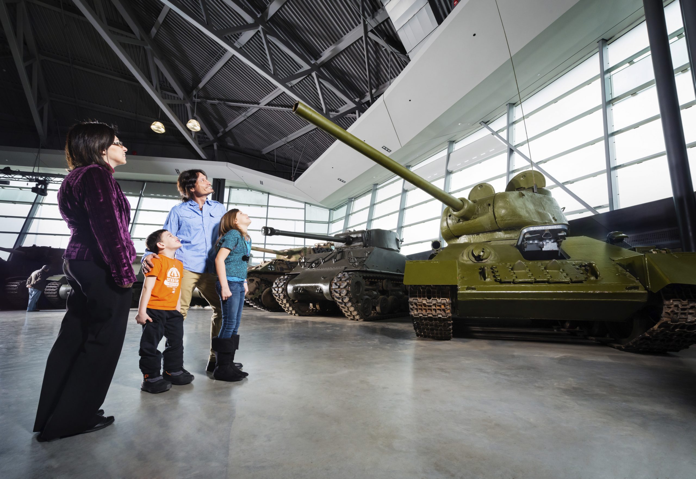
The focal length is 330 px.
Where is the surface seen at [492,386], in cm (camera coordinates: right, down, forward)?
(108, 110, 247)

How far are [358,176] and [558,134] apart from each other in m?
8.75

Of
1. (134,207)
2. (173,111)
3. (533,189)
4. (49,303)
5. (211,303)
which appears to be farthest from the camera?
(134,207)

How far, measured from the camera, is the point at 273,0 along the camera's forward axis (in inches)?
427

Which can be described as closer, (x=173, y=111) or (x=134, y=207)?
(x=173, y=111)

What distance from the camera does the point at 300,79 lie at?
13344mm

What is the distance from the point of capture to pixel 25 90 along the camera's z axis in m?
14.1

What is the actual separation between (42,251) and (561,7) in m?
17.1

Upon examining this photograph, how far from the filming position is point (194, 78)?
15508mm

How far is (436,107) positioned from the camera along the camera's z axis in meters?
10.8

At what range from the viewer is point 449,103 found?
34.6ft

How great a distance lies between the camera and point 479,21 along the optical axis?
309 inches

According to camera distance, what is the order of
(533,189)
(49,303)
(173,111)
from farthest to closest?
(173,111) → (49,303) → (533,189)

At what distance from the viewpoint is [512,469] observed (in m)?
1.33

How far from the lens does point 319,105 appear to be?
14758 mm

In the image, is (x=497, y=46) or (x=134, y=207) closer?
(x=497, y=46)

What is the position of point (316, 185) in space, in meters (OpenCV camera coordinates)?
(-1.72, -2.93, 17.91)

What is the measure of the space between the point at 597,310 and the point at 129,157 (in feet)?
65.2

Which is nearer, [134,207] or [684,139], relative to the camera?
[684,139]

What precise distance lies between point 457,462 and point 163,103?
55.1ft

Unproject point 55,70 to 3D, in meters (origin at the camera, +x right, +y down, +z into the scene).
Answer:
(-13.71, -7.94, 15.56)

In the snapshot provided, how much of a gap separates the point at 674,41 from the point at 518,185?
211 inches

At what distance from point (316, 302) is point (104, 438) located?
8.34 metres
